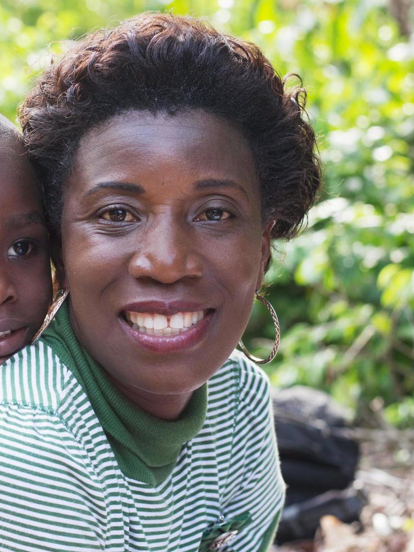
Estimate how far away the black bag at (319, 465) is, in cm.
141.4
